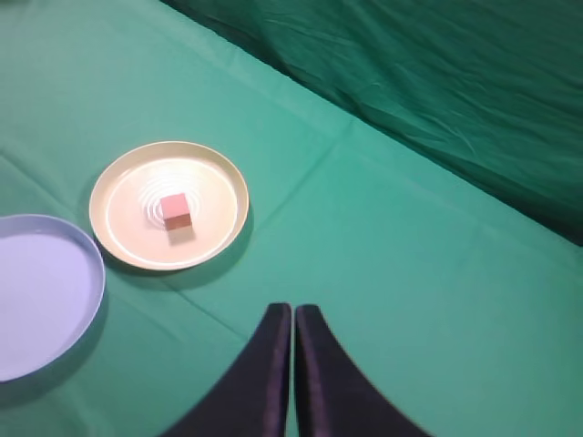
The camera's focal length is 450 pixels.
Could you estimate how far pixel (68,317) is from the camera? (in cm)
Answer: 48.0 cm
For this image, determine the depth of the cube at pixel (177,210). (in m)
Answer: 0.528 m
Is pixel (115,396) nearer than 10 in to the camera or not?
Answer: no
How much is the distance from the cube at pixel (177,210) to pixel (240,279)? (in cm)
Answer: 11.0 cm
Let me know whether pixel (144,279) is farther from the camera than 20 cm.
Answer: yes
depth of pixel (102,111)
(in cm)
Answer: 65.3 cm
